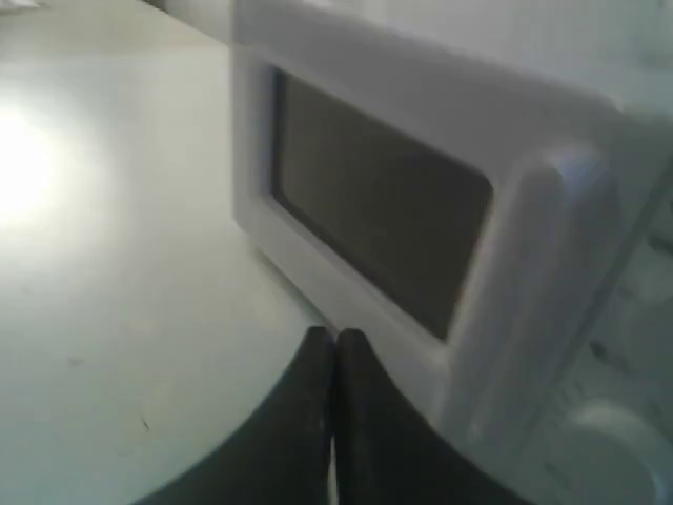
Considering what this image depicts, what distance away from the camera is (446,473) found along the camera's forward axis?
0.065 meters

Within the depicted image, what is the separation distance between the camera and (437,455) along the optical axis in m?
0.070

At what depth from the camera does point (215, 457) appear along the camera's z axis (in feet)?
0.224

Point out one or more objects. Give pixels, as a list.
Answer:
- door (368,200)

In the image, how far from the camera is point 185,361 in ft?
1.198

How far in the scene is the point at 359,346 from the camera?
0.350ft

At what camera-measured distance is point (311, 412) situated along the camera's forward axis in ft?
0.265

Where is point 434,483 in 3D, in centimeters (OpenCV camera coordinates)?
(1.2, 3.0, 6.3)

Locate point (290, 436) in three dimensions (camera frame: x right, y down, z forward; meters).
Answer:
(-0.006, 0.029, 0.074)

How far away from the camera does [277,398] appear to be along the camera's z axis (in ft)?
0.280

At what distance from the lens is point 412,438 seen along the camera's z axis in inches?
2.94
